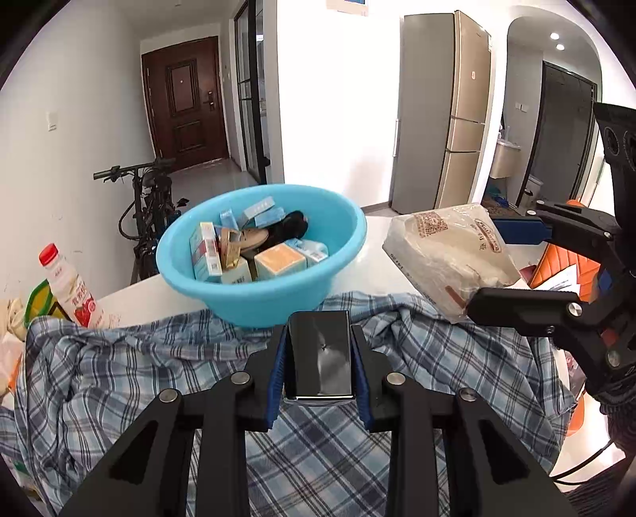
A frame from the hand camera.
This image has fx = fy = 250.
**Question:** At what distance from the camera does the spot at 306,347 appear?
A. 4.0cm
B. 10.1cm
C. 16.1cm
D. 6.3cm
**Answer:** B

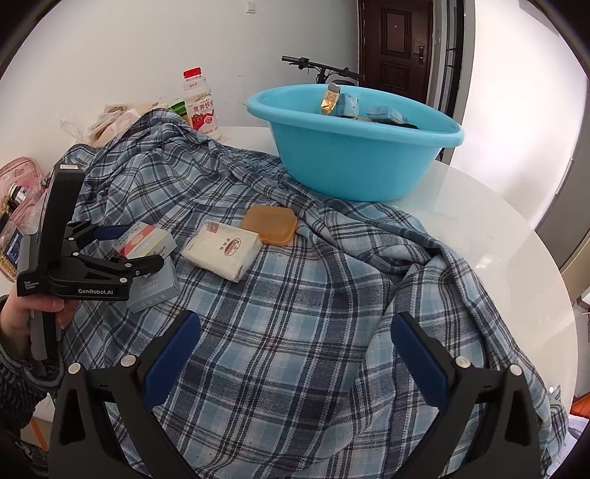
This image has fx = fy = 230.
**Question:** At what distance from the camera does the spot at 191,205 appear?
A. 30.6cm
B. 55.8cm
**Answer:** A

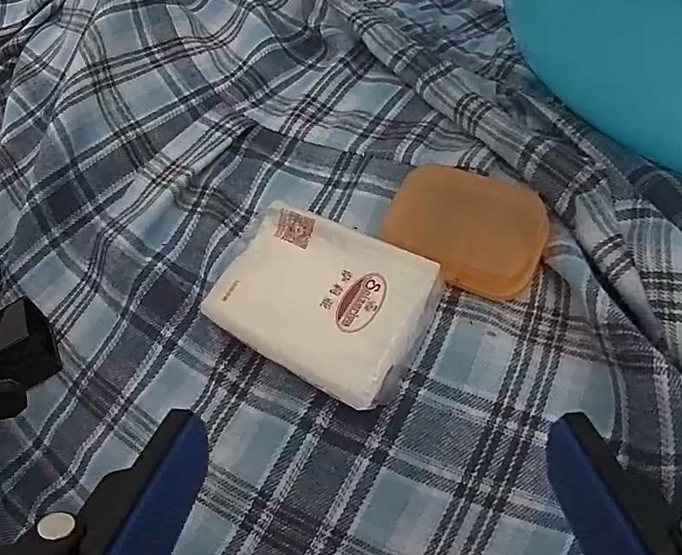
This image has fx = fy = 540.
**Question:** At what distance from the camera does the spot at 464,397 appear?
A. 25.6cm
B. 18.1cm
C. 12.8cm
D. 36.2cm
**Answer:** B

